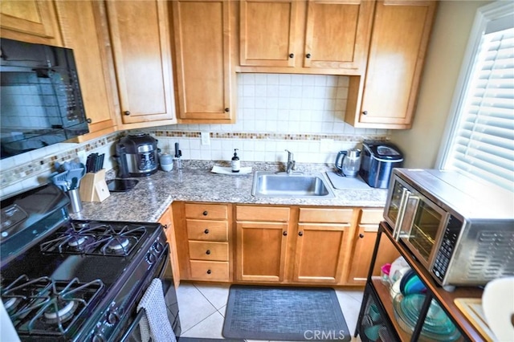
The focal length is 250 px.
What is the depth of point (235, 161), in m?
2.127
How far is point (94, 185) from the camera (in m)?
1.584
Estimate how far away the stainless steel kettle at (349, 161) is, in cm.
208.2
